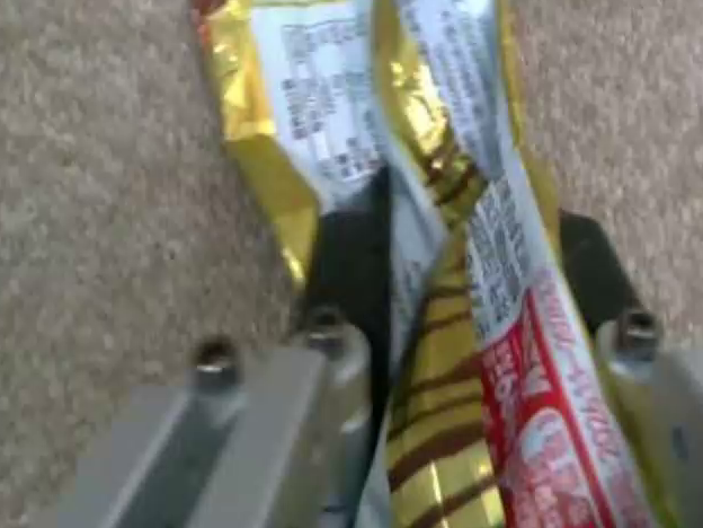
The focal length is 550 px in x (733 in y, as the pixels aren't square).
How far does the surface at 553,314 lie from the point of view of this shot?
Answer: About 8.8 cm.
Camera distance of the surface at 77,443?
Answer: About 11.0 cm.
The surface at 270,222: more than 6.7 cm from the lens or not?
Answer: Yes.
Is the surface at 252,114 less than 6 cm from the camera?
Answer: No.
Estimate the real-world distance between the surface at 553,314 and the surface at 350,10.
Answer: About 7.2 cm.
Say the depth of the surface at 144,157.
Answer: About 12.8 cm.
